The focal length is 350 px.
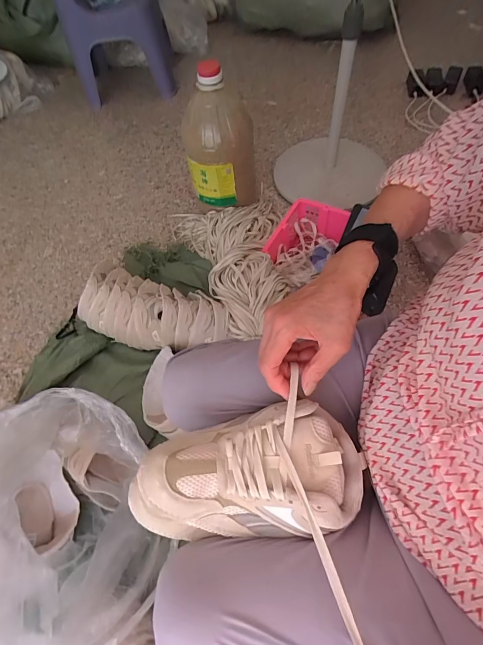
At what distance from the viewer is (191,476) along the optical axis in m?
0.330

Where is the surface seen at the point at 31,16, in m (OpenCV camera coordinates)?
(-0.685, -0.999, 1.129)

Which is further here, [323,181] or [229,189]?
[323,181]

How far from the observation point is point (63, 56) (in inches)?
54.08

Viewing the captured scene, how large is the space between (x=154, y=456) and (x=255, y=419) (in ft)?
0.353

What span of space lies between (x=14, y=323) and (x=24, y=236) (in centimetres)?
32.6

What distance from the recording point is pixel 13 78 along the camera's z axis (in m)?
1.246

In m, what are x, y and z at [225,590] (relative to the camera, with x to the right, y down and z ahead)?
(-0.014, 0.238, 0.307)

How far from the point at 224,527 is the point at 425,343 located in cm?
26.3

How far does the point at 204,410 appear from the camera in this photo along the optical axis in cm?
39.7

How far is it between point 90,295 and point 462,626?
2.866 ft

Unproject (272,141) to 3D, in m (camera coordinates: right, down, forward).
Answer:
(0.146, -0.847, 1.616)

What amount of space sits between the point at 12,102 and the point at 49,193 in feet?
1.257

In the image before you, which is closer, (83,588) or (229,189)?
(83,588)

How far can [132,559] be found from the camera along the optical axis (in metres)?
0.554

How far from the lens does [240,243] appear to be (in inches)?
39.50

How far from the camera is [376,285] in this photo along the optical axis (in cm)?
37.5

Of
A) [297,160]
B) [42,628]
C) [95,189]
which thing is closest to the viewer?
[42,628]

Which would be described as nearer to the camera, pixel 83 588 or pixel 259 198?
pixel 83 588

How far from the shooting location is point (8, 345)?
0.944 metres

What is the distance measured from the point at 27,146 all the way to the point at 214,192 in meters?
0.805

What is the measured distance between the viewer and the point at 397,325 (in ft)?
1.297

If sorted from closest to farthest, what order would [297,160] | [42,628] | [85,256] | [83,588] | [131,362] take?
1. [42,628]
2. [83,588]
3. [131,362]
4. [85,256]
5. [297,160]
